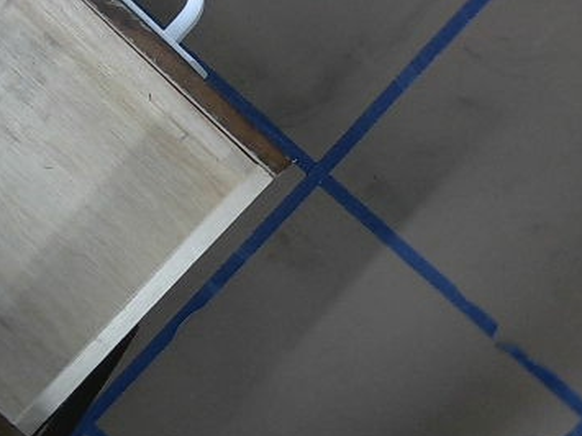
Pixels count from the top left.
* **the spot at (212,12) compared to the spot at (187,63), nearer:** The spot at (187,63)
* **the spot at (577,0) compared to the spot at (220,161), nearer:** The spot at (220,161)
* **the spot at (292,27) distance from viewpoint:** 0.485 m
